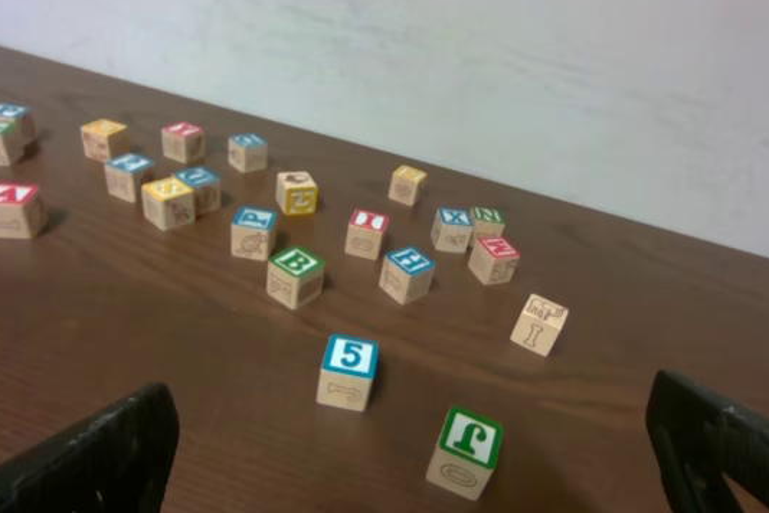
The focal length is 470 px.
Robot, is the block at pixel (465, 457) under 30 cm from your finger tips?
Yep
